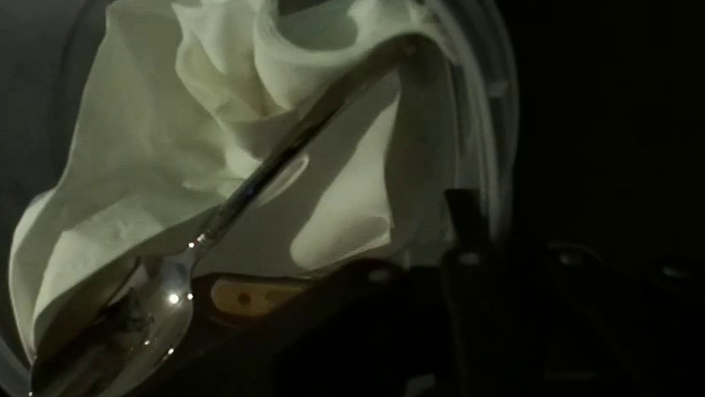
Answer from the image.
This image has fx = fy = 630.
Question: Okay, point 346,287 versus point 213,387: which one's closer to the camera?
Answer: Point 213,387

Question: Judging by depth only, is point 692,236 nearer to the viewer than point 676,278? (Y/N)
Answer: N

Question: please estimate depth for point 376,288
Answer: 118 mm

